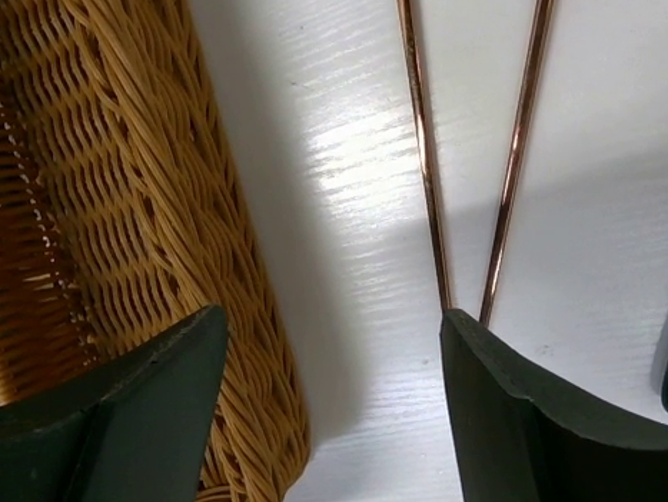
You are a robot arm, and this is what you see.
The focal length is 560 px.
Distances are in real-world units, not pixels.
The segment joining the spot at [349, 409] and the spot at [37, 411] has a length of 17.8 cm.
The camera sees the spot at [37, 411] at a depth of 8.0 cm.
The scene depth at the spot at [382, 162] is 21.6 cm.
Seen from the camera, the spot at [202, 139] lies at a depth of 21.7 cm.
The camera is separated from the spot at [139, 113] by 17.5 cm.
